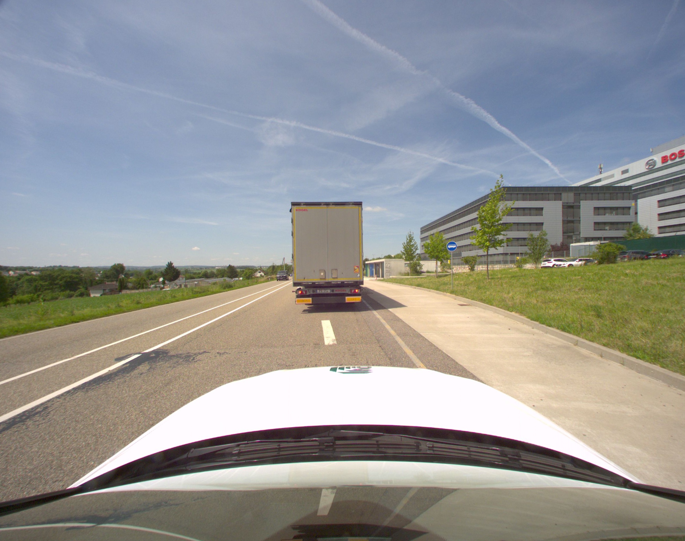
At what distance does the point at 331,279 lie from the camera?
29.7 feet

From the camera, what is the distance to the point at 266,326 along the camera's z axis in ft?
23.4

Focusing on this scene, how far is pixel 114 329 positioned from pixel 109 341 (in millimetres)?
1855

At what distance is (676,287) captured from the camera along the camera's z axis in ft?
24.7

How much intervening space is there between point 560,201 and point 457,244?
79.1m

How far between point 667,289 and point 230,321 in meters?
12.8

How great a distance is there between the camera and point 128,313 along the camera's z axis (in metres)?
11.3

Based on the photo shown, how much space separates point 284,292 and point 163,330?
12.4 meters

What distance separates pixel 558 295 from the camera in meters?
8.56

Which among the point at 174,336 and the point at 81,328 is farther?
the point at 81,328

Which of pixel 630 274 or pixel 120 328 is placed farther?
pixel 630 274

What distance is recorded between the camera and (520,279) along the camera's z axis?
13.8 m

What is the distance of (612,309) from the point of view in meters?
6.12

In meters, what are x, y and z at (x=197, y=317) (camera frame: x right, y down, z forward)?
(-5.28, 1.70, 9.02)

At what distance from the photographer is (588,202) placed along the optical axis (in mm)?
72199

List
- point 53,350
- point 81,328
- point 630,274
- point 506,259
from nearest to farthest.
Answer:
1. point 53,350
2. point 81,328
3. point 630,274
4. point 506,259

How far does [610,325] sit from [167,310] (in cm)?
1492

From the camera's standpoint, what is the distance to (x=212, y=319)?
27.8ft

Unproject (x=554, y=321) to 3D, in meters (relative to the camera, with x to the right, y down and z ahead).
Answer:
(4.91, 1.23, 6.08)

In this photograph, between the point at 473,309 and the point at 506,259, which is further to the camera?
the point at 506,259

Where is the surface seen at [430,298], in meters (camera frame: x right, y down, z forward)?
(4.27, 1.49, 13.11)

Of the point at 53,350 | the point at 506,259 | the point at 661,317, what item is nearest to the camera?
the point at 661,317

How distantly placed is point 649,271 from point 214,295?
2574 cm
